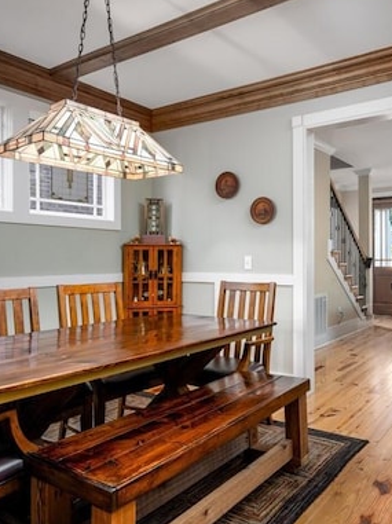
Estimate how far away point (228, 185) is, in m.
3.94
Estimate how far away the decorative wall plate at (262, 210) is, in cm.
375.6
